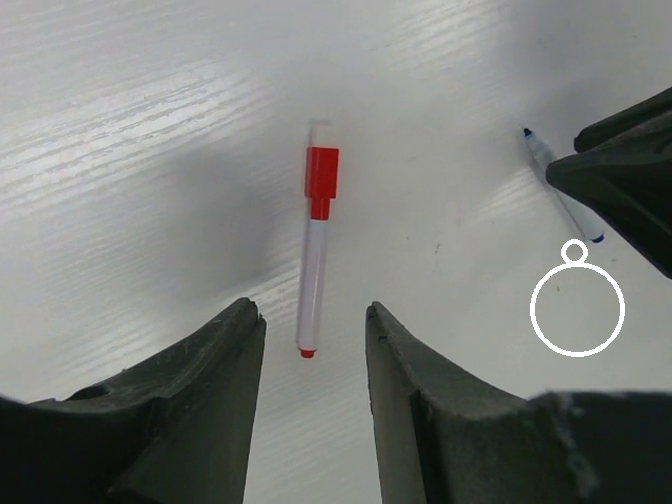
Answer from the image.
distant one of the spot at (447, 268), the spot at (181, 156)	The spot at (447, 268)
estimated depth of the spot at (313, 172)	21.1 cm
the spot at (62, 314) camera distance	19.9 cm
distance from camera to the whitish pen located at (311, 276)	22.7 cm
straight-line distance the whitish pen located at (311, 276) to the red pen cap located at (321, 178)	4.8 cm
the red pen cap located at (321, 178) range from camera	21.2 cm
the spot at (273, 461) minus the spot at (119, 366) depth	3.4 cm
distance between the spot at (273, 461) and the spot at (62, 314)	13.1 cm
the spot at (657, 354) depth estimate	31.8 cm
